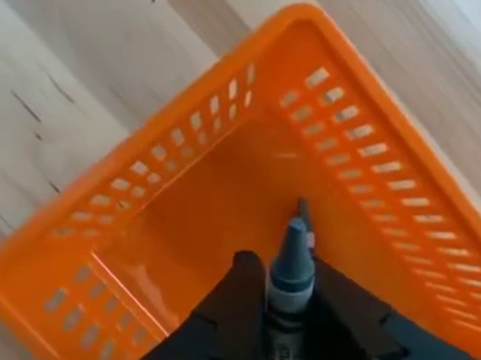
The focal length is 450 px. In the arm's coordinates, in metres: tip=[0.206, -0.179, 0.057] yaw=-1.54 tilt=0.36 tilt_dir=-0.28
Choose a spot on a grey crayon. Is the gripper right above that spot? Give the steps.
Grey crayon: at (286, 279)
Going straight down, the gripper lands at: (251, 240)
Error right in the picture ≈ -0.005 m, ignoring height (the point only appears right of the landing spot because of the viewpoint)
Error up in the picture ≈ 0.002 m
Picture right, in the arm's axes = (cos(yaw), sin(yaw)) = (cos(-1.54), sin(-1.54)) = (0.031, -1.000)
Picture up, in the arm's axes = (-sin(yaw), cos(yaw)) = (1.000, 0.031)
Move = error right · picture right + error up · picture up = -0.005 · (0.031, -1.000) + 0.002 · (1.000, 0.031) = (0.002, 0.005) m
Target = tip + move = (0.206, -0.179) + (0.002, 0.005) = (0.208, -0.174) m
Distance to move = √(0.002² + 0.005²) = 0.005 m
Lined up (within 0.02 m)? 0.005 < 0.02, so yes
